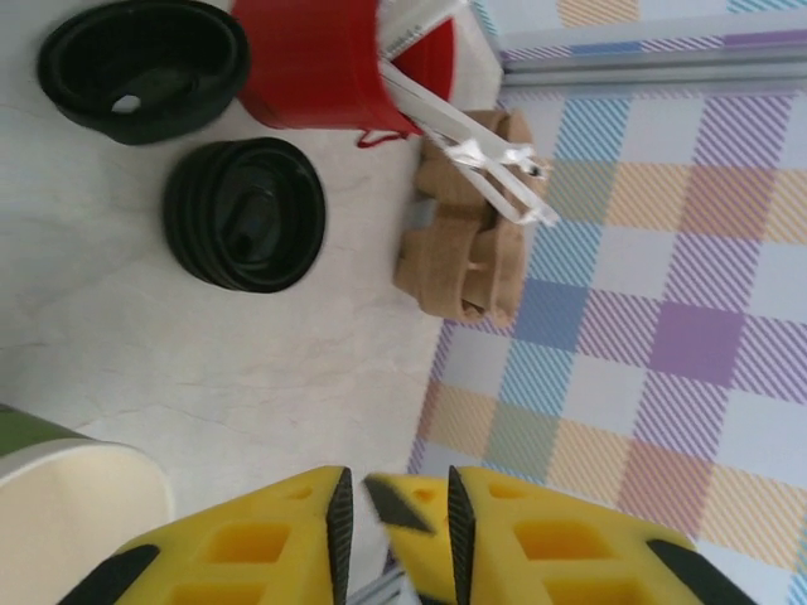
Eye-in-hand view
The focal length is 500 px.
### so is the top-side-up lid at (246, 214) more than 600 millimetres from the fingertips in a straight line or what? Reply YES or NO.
NO

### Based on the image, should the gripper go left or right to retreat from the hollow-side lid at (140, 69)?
Right

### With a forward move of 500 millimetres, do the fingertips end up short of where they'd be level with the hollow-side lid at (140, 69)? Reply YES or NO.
NO

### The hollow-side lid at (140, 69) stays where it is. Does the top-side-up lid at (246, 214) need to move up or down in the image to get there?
Up

